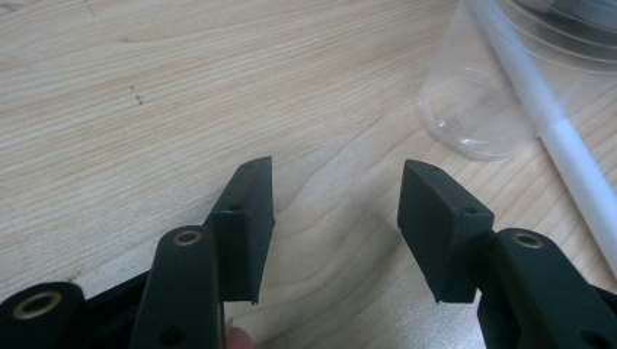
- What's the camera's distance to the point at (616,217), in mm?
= 111
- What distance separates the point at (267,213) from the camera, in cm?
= 8.8
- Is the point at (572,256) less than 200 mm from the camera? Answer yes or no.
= yes
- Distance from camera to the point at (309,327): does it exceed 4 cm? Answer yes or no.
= yes
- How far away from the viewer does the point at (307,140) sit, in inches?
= 5.0
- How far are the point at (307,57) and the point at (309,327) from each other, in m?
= 0.116
